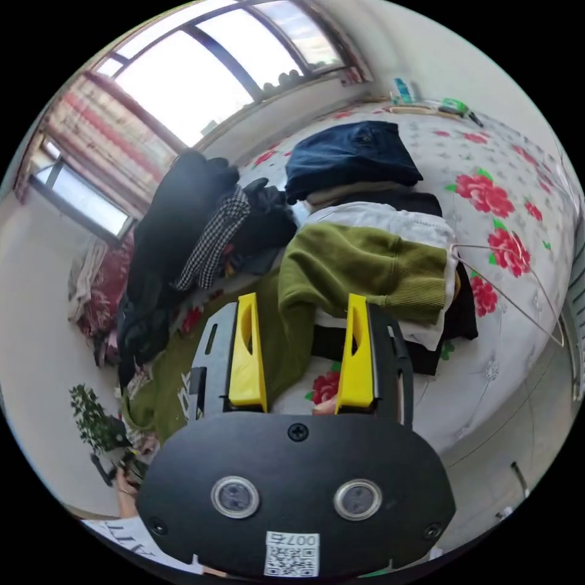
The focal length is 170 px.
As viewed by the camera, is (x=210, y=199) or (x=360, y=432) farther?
(x=210, y=199)

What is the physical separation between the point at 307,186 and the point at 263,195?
0.165 metres

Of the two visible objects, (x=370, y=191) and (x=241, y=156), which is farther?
(x=241, y=156)

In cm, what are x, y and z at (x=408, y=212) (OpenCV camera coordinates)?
(22.5, -15.7, 27.5)

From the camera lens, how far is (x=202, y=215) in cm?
42.0

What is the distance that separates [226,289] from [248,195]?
1.125ft

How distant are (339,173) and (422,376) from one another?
522mm

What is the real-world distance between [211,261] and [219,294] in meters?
0.178

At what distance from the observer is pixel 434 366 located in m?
0.228

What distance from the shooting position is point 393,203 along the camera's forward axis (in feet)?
1.058

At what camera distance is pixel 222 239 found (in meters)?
0.466

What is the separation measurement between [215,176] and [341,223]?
34.7 centimetres

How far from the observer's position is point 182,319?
732 millimetres

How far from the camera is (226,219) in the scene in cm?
44.6

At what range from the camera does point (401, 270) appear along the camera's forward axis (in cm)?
22.1

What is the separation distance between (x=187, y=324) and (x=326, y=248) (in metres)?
0.700

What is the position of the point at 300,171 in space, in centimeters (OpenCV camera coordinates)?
(2.4, -35.6, 44.4)

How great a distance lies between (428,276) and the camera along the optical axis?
20.9 centimetres

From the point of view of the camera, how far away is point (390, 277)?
0.735 ft

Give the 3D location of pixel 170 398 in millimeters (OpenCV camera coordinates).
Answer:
(-505, 430, 532)

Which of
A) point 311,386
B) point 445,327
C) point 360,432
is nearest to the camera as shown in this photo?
point 360,432

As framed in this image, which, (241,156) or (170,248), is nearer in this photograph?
(170,248)

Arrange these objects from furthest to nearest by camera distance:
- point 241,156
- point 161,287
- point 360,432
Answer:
point 241,156
point 161,287
point 360,432
